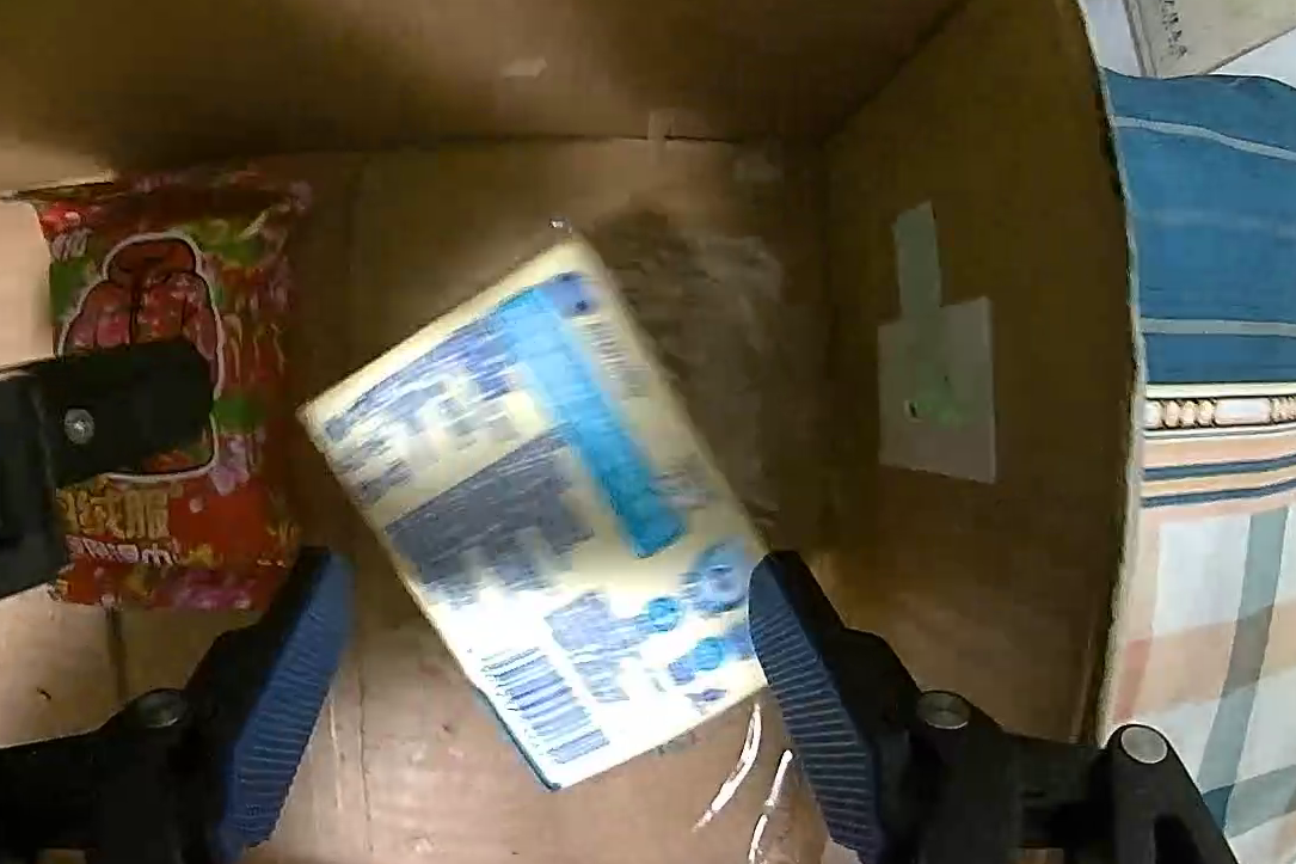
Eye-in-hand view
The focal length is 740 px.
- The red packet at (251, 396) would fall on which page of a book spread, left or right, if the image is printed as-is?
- Left
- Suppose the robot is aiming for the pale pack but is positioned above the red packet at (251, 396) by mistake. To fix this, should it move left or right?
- Right
